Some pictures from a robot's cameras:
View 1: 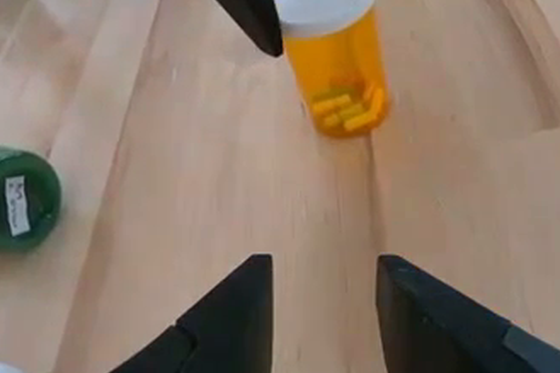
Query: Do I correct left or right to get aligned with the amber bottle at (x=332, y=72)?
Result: Right.
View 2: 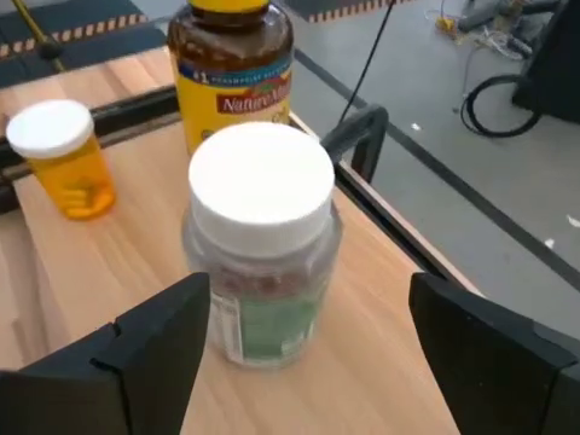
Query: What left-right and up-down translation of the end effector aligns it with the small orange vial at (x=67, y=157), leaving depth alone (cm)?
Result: Left 13.0 cm, up 1.1 cm.
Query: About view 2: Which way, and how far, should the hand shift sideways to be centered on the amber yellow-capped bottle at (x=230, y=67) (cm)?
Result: Left 3.6 cm.
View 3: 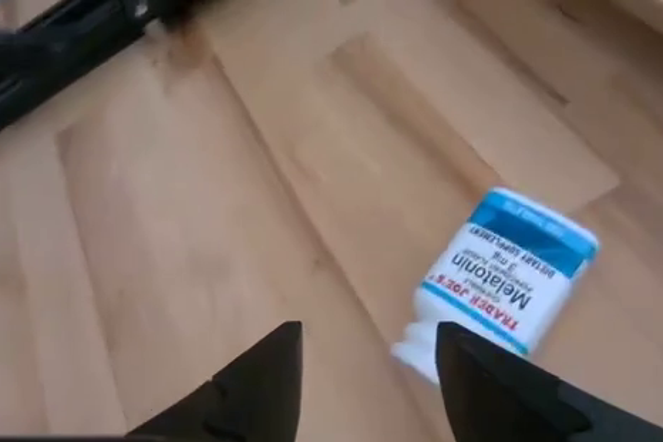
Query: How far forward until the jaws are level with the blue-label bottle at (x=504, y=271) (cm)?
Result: 6.8 cm.
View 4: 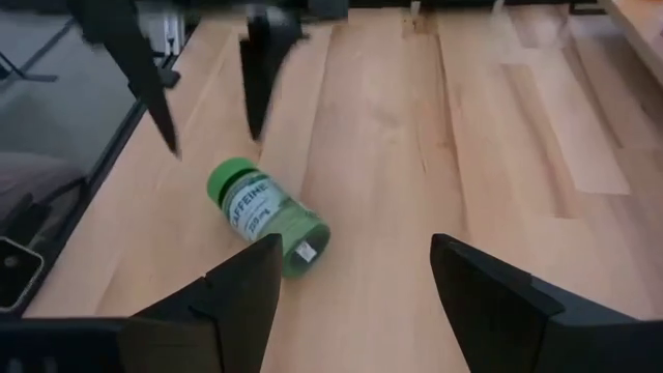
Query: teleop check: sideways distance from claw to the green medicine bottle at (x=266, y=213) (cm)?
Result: Left 5.4 cm.
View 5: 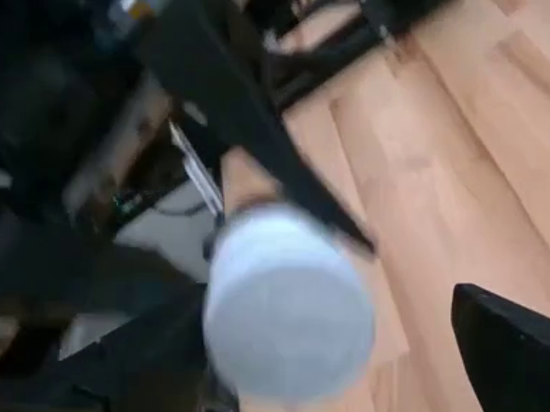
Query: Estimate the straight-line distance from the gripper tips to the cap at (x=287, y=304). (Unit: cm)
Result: 2.8 cm.
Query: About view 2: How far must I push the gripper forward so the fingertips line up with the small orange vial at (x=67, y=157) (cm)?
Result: 12.3 cm.
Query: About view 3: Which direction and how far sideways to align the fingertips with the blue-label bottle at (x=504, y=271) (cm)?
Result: Right 5.6 cm.
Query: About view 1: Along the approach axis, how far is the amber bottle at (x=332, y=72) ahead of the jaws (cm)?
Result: 13.3 cm.
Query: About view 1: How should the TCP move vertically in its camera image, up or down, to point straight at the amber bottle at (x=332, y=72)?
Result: Up.
